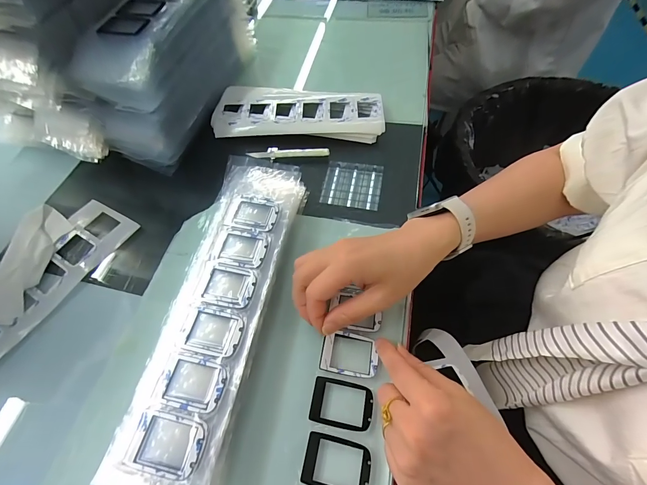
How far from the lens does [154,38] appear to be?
0.336 metres

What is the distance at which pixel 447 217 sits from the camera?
0.285 m

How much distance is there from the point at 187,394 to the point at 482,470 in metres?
0.208

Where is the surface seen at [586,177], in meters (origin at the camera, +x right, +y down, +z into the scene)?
(0.243, -0.060, 0.300)

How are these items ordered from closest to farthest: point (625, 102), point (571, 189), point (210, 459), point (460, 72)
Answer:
point (210, 459) → point (625, 102) → point (571, 189) → point (460, 72)

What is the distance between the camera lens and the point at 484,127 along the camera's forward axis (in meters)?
0.895

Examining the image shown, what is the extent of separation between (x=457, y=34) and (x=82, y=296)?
44.80 inches

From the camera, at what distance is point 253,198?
33.3 centimetres

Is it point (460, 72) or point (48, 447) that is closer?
point (48, 447)

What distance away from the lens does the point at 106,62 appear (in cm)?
33.0

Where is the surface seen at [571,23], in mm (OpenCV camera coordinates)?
(602, -532, 793)

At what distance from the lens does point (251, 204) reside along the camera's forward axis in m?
0.328

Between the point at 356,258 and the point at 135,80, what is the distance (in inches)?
11.55

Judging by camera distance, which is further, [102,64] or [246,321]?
[102,64]

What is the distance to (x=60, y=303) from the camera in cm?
32.7

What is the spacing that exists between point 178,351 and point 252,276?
0.279ft

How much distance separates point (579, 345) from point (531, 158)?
0.709ft

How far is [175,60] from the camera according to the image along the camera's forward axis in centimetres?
38.3

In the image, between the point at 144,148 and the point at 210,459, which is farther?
the point at 144,148

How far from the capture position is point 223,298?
0.275 metres

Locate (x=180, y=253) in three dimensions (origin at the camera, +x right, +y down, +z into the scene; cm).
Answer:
(-16.5, 1.3, 35.8)

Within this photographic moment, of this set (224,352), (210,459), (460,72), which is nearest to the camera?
(210,459)

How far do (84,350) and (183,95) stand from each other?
1.052ft
